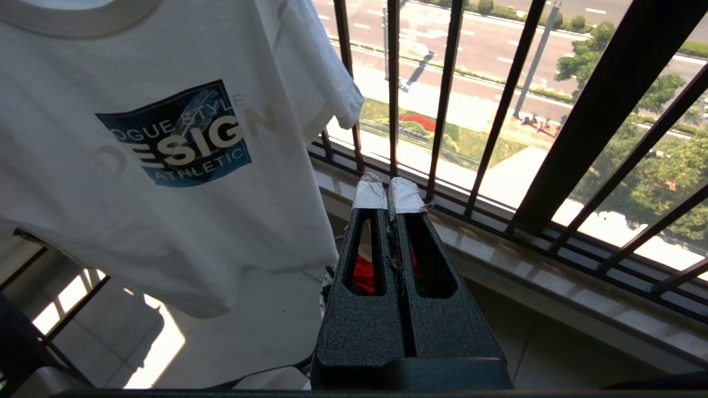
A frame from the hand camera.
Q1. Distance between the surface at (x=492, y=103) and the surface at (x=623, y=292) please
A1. 66.8 centimeters

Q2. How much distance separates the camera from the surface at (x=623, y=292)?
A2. 97.5 centimeters

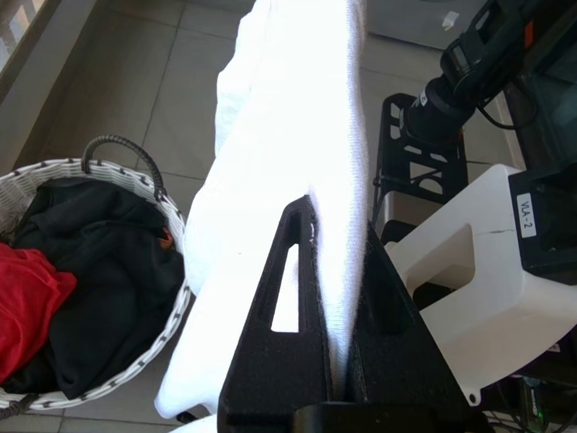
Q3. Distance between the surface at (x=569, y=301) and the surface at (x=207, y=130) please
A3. 103.5 centimeters

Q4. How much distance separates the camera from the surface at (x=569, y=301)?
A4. 31.7 centimeters

